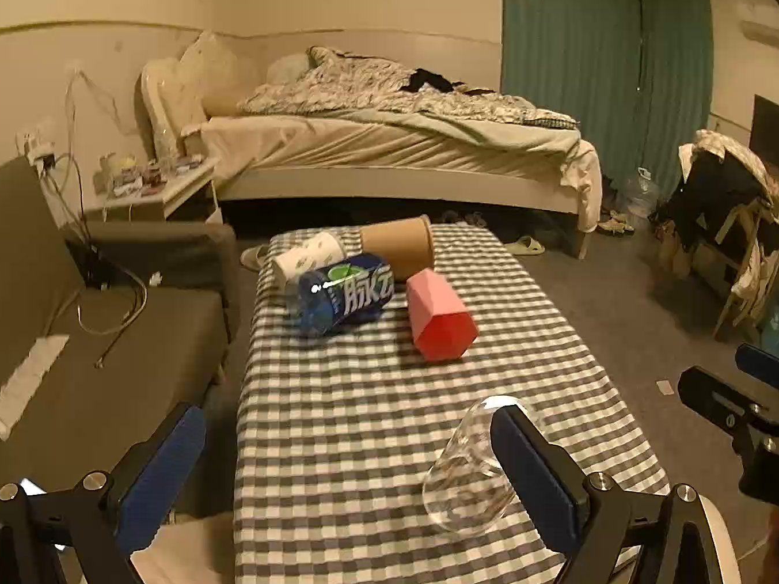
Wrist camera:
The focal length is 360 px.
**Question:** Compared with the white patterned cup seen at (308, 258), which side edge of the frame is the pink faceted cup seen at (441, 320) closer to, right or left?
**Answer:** right

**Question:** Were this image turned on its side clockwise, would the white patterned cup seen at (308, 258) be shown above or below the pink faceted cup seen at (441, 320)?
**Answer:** above

